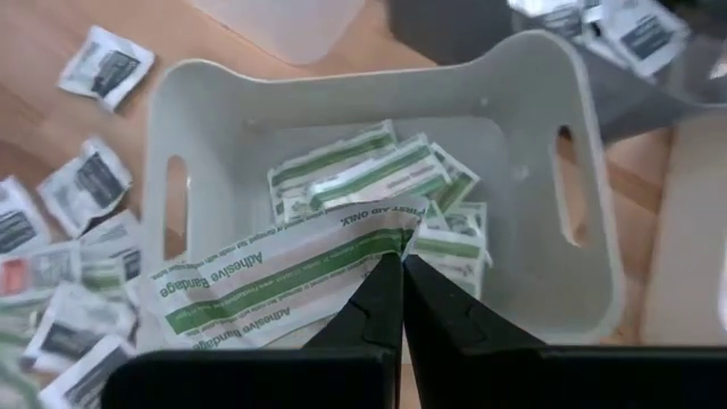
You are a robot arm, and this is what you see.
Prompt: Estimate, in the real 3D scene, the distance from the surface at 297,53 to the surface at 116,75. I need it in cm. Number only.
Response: 12.9

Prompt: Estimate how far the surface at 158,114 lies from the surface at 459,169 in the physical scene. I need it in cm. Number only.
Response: 15.3

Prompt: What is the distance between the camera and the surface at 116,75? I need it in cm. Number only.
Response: 25.5

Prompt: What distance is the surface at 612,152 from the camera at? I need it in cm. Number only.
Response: 23.2

